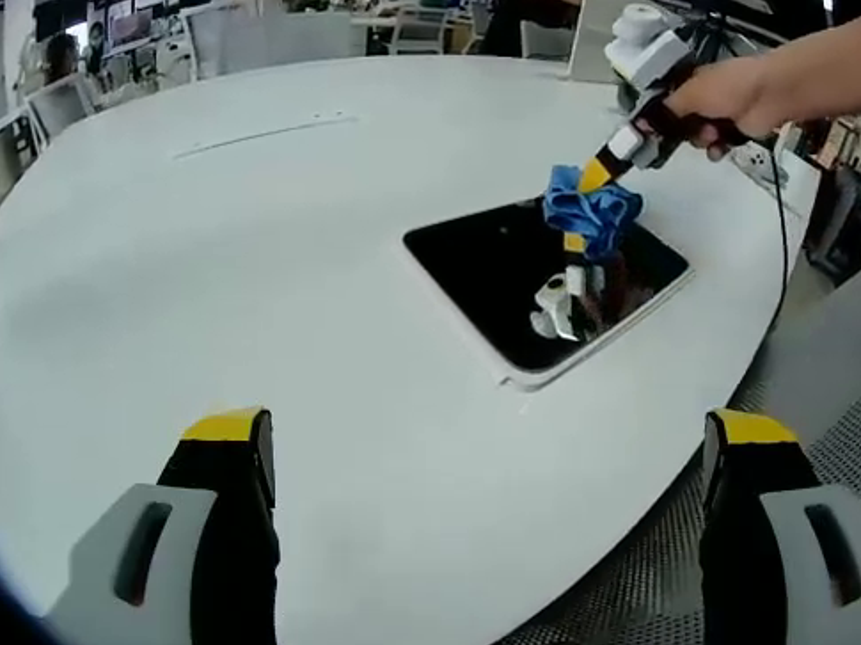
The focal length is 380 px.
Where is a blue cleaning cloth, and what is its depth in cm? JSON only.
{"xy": [600, 215], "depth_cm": 34.9}
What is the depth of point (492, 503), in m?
0.164
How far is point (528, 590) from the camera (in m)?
0.128
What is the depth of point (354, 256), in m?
0.296
